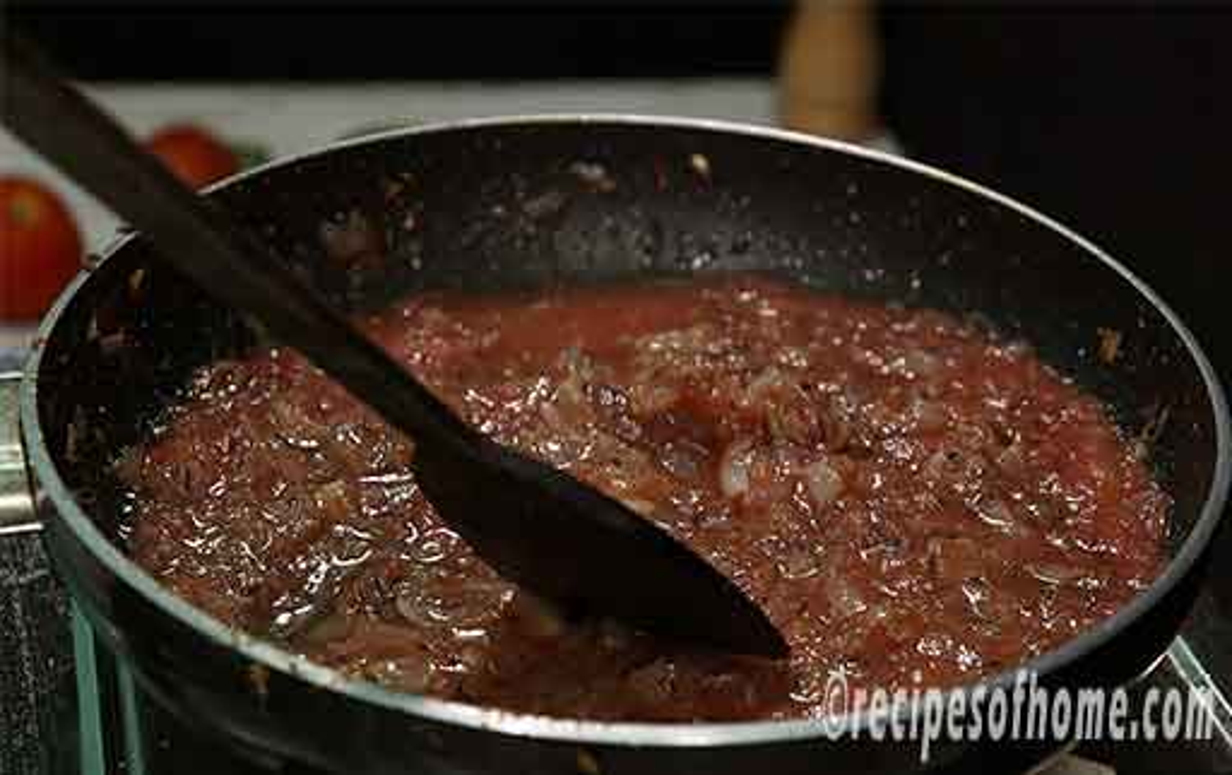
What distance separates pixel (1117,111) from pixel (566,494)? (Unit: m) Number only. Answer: 0.516
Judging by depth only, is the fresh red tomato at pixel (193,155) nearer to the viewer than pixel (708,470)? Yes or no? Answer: No
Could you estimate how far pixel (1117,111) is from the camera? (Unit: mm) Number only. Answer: 1201
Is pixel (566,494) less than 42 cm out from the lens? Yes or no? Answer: No
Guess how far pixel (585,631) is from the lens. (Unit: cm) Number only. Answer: 82.4
